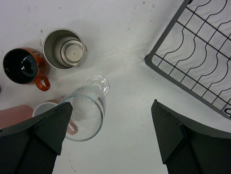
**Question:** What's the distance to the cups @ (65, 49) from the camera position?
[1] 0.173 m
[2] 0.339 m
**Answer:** [2]

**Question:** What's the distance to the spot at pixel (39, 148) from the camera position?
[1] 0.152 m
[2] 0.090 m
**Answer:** [2]

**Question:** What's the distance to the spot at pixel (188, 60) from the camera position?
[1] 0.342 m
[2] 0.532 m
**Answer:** [1]

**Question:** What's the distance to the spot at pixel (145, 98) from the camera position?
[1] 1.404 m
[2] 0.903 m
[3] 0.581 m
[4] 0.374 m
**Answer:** [4]

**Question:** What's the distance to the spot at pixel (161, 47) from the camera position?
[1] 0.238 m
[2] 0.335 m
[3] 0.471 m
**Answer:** [2]

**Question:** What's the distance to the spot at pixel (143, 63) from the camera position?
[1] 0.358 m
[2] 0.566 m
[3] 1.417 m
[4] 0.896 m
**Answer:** [1]

